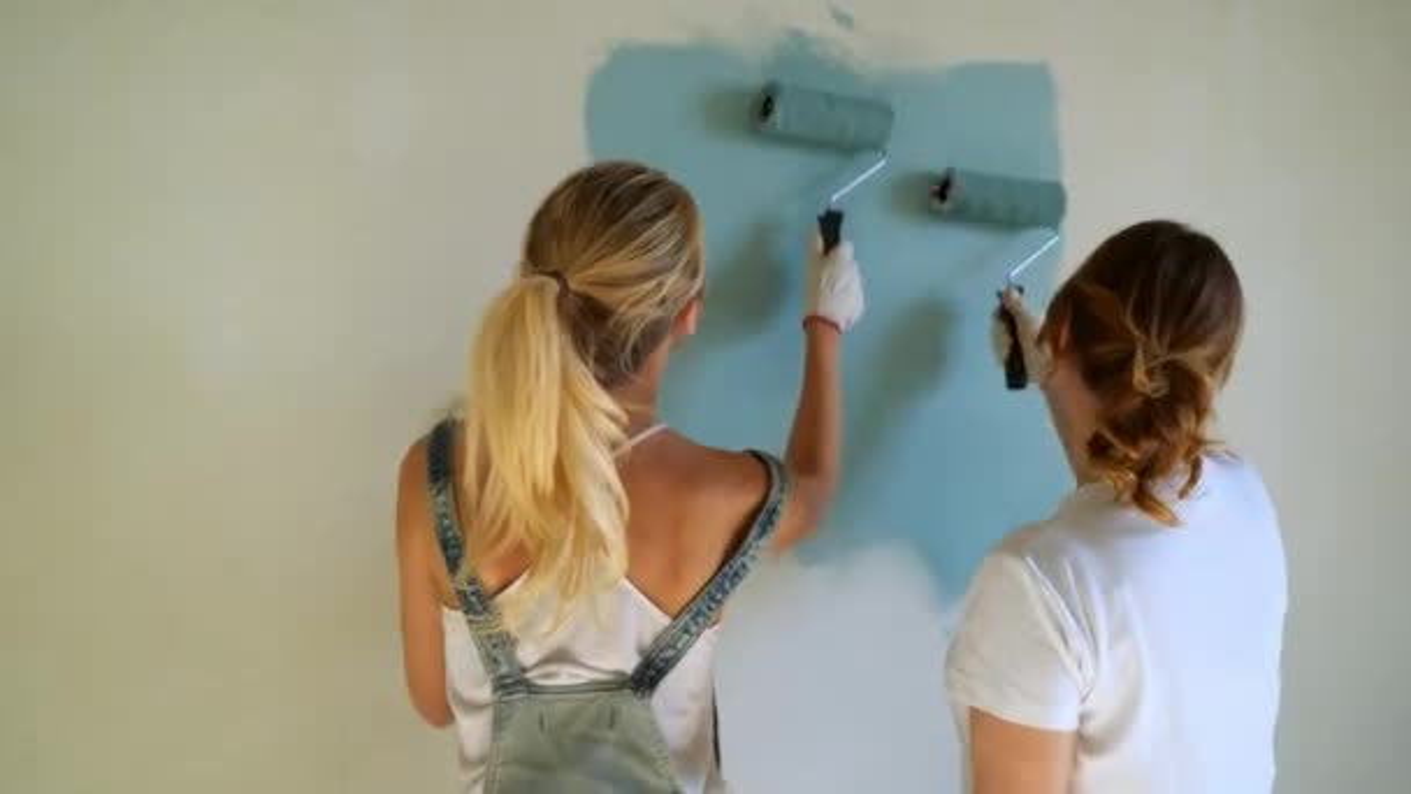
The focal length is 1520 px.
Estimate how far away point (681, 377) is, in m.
1.86
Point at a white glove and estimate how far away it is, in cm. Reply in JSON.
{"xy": [834, 286], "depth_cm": 183.1}
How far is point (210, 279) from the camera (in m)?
1.62
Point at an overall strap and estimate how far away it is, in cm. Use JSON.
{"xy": [472, 586], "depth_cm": 147.6}
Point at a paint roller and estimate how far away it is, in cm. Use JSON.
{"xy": [1003, 214], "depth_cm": 198.9}
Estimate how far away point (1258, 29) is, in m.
2.20
